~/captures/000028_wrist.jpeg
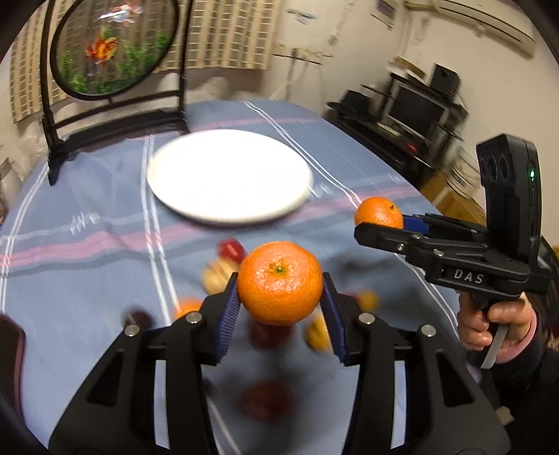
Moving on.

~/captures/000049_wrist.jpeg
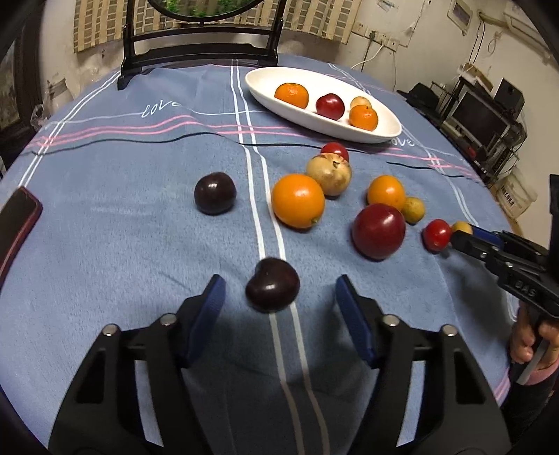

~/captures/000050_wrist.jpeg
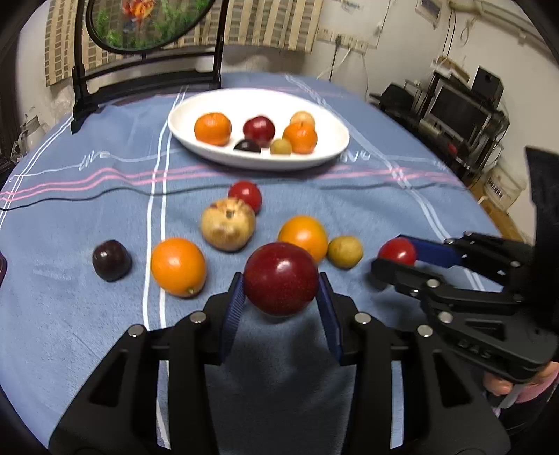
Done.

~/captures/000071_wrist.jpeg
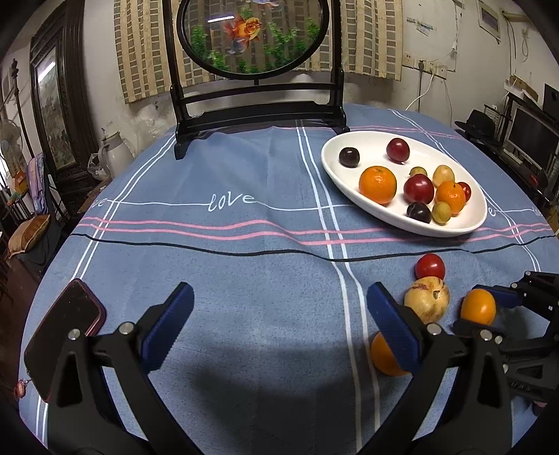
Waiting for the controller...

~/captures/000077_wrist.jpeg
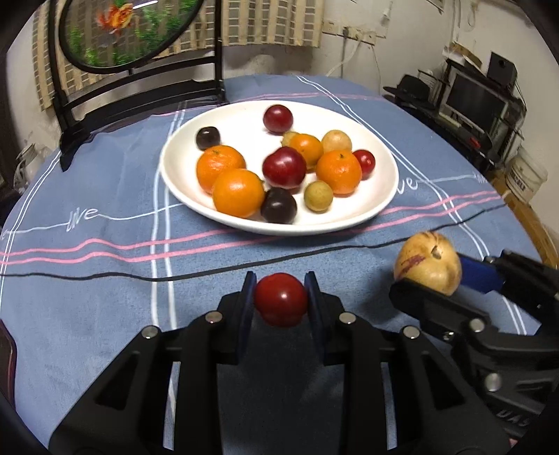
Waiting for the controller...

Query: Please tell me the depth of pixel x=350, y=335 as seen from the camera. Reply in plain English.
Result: From the lens, pixel x=350, y=335 is about 6.8 centimetres away.
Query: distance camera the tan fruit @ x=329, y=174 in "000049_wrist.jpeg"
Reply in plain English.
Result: Measured from the camera, the tan fruit @ x=329, y=174 in "000049_wrist.jpeg" is 16.8 centimetres away.
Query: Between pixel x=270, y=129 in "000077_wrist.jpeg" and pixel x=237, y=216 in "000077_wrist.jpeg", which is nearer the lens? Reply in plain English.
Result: Checking pixel x=237, y=216 in "000077_wrist.jpeg" against pixel x=270, y=129 in "000077_wrist.jpeg", the one with less depth is pixel x=237, y=216 in "000077_wrist.jpeg".
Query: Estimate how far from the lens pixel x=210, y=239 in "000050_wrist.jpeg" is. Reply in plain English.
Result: From the lens, pixel x=210, y=239 in "000050_wrist.jpeg" is about 14.8 centimetres away.
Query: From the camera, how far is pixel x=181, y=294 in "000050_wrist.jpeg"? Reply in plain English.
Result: The distance from the camera to pixel x=181, y=294 in "000050_wrist.jpeg" is 11.9 centimetres.
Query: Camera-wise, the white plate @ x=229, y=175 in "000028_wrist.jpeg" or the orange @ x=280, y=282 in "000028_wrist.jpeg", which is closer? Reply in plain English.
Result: Out of the white plate @ x=229, y=175 in "000028_wrist.jpeg" and the orange @ x=280, y=282 in "000028_wrist.jpeg", closest to the camera is the orange.
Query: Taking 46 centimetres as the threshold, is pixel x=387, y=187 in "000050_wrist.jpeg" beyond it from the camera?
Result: No.
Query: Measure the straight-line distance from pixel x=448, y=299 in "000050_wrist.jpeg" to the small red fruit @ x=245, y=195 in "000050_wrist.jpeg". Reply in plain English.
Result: The segment joining pixel x=448, y=299 in "000050_wrist.jpeg" and the small red fruit @ x=245, y=195 in "000050_wrist.jpeg" has a length of 16.2 centimetres.
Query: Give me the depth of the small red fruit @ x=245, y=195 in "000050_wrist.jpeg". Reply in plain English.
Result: The distance from the camera to the small red fruit @ x=245, y=195 in "000050_wrist.jpeg" is 17.5 centimetres.
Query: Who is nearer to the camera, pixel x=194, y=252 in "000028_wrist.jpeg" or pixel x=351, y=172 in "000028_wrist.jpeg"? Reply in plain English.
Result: Of pixel x=194, y=252 in "000028_wrist.jpeg" and pixel x=351, y=172 in "000028_wrist.jpeg", the camera is closer to pixel x=194, y=252 in "000028_wrist.jpeg".
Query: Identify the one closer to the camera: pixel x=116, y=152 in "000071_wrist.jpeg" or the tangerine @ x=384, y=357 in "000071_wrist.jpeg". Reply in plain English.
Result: Of the two, pixel x=116, y=152 in "000071_wrist.jpeg" and the tangerine @ x=384, y=357 in "000071_wrist.jpeg", the one nearest the camera is the tangerine @ x=384, y=357 in "000071_wrist.jpeg".
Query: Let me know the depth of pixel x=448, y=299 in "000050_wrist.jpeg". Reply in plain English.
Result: The z-distance from the camera to pixel x=448, y=299 in "000050_wrist.jpeg" is 8.0 centimetres.
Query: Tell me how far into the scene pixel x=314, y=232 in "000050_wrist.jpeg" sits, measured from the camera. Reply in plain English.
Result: The z-distance from the camera to pixel x=314, y=232 in "000050_wrist.jpeg" is 14.7 centimetres.
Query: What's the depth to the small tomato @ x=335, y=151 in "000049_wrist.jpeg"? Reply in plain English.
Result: The distance from the camera to the small tomato @ x=335, y=151 in "000049_wrist.jpeg" is 19.7 centimetres.
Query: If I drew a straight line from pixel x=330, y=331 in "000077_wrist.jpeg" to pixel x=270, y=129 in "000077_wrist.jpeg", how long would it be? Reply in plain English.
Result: The vector from pixel x=330, y=331 in "000077_wrist.jpeg" to pixel x=270, y=129 in "000077_wrist.jpeg" has a length of 25.4 centimetres.
